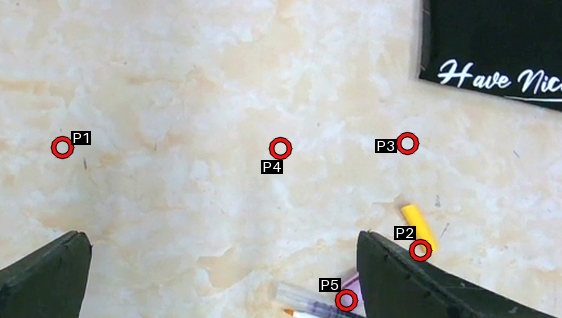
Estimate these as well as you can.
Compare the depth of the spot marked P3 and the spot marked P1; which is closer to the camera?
The spot marked P1.

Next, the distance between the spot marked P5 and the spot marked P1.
Approx. 0.248 metres.

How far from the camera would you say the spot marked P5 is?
Approx. 0.355 metres.

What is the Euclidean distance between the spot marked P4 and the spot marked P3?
Approx. 0.113 metres.

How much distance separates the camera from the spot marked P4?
Approx. 0.390 metres.

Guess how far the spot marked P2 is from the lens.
Approx. 0.391 metres.

